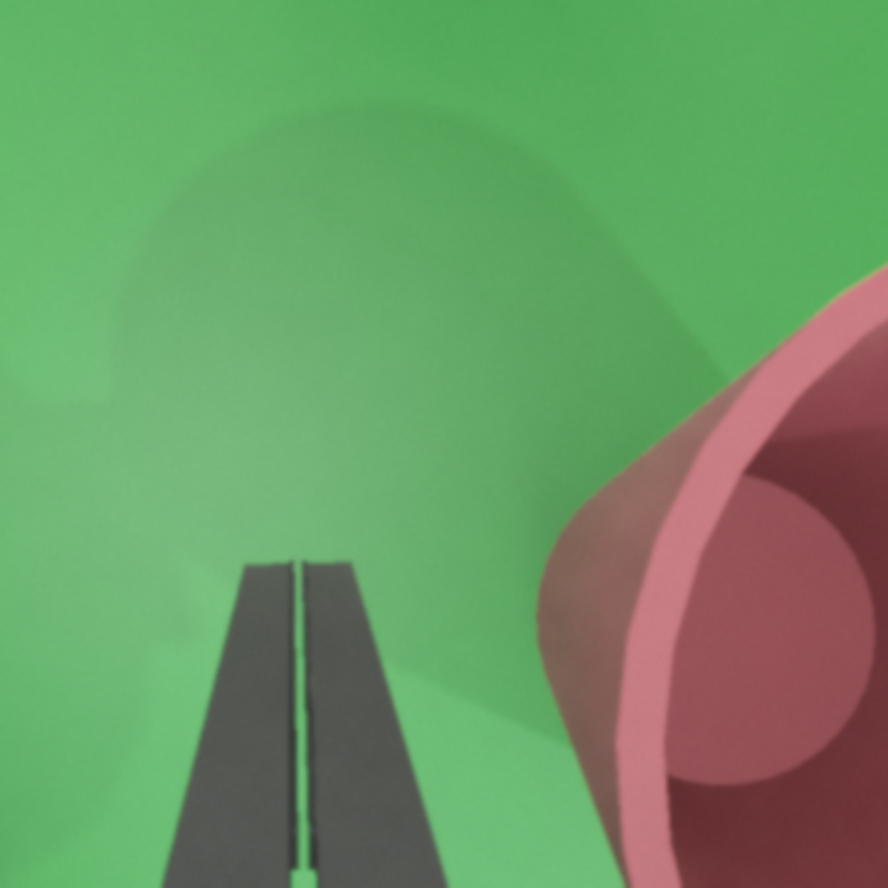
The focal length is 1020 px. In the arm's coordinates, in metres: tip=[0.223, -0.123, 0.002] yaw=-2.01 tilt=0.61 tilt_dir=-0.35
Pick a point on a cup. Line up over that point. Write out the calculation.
Cup: pixel (857, 593)
Spot straight below the gripper: (319, 560)
Error right in the picture ≈ 0.085 m
Error up in the picture ≈ -0.007 m
Picture right, in the arm's axes = (cos(yaw), sin(yaw)) = (cos(-2.01), sin(-2.01)) = (-0.425, -0.905)
Picture up, in the arm's axes = (-sin(yaw), cos(yaw)) = (0.905, -0.425)
Move = error right · picture right + error up · picture up = 0.085 · (-0.425, -0.905) + (-0.007) · (0.905, -0.425) = (-0.042, -0.074) m
Target = tip + move = (0.223, -0.123) + (-0.042, -0.074) = (0.181, -0.197) m
Distance to move = √((-0.042)² + (-0.074)²) = 0.085 m
Lined up before moving (within 0.02 m)? 0.085 ≥ 0.02, so no
